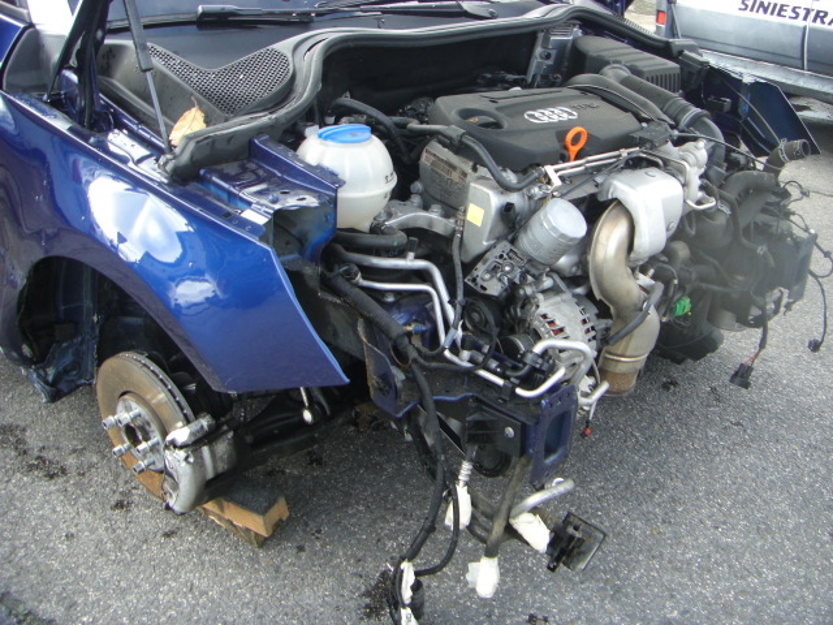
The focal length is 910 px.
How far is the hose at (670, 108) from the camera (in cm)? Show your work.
Opposite edges: (612, 64), (724, 166)
Actual span ≈ 29.7 cm
Span in the image = √((724 − 612)² + (166 − 64)²) = 151 px
Distance from the camera = focal length × actual span ÷ span in the image = 910 × 29.7 ÷ 151 = 179.0 cm
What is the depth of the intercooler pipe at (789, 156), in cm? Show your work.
Opposite edges: (763, 169), (807, 141)
Actual span ≈ 10.2 cm
Span in the image = √((807 − 763)² + (169 − 141)²) = 52 px
Distance from the camera = focal length × actual span ÷ span in the image = 910 × 10.2 ÷ 52 = 178.5 cm
